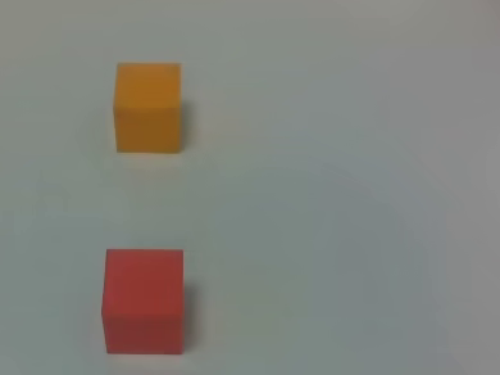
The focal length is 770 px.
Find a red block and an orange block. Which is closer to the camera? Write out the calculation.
Red block: pixel (141, 310), depth ≈ 38.6 cm
Orange block: pixel (148, 86), depth ≈ 48.5 cm
Compare the depths: 38.6 < 48.5
Closer: red block
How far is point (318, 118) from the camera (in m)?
0.52
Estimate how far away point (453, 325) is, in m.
0.42
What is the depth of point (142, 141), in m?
0.50
